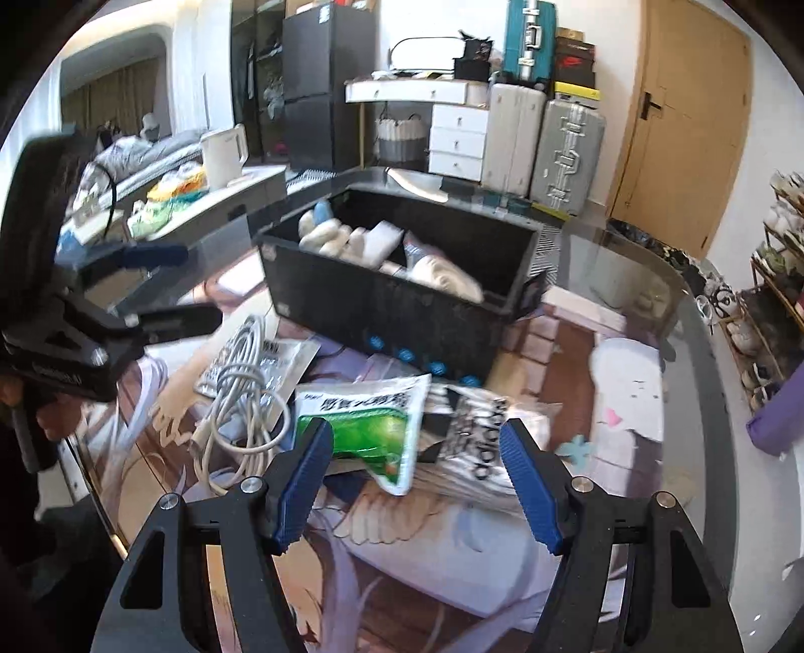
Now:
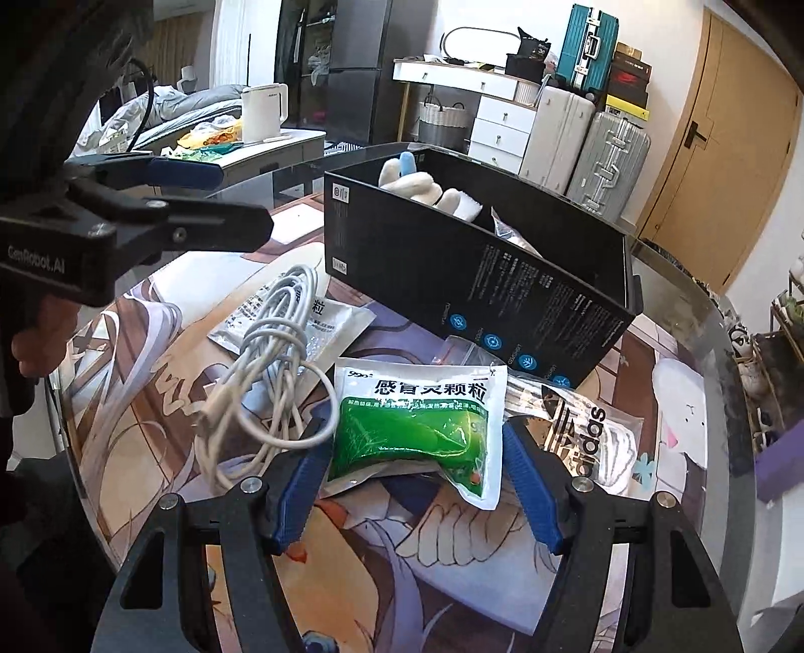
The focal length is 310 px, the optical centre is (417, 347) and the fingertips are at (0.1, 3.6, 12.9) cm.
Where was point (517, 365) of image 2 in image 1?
[430, 371]
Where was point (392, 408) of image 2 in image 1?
[332, 420]
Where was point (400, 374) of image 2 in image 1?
[342, 392]
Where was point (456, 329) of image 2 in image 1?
[376, 348]
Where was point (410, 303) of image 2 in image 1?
[340, 332]
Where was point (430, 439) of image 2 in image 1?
[358, 442]
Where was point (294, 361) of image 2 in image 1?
[257, 392]
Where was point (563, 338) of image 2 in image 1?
[458, 344]
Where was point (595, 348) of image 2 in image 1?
[486, 348]
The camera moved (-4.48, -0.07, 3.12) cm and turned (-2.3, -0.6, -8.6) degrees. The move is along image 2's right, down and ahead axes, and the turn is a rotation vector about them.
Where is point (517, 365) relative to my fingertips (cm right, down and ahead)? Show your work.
Match in image 1: (430, 371)
Lens distortion: small
Without the rotation = (430, 371) rotated by (2.3, 0.6, 8.6) degrees = (430, 360)
Parallax in x = 430 - 517 = -87 px
Pixels from centre = 430 - 417 = 13 px
Depth = (focal length * move right - pixels from centre * move ahead) / parallax = (310 * (-4.48) - 13 * 3.12) / (-87) = (-1388.8 - 40.56) / (-87) = -1429.36 / (-87) = 16.4 cm
Right of the camera ≈ 5.5 cm
Down from the camera ≈ 1.0 cm
Offset = (right, down, depth) - fingertips = (5.5, 1.0, 16.4) - (0.1, 3.6, 12.9) = (5.4, -2.6, 3.5) cm
Would the fingertips close on that exact spot? no
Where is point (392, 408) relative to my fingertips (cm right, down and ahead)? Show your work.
Match in image 1: (332, 420)
Lens distortion: too large to triangulate
Depth ≈ 11.9 cm
Right of the camera = (x - centre x) * depth / focal length = (392 - 417) * 11.9 / 310 = -1.0 cm
Down from the camera = (y - centre y) * depth / focal length = (408 - 347) * 11.9 / 310 = 2.3 cm
Offset = (right, down, depth) - fingertips = (-1.0, 2.3, 11.9) - (0.1, 3.6, 12.9) = (-1.1, -1.3, -1.0) cm
Would the fingertips close on that exact spot? maybe
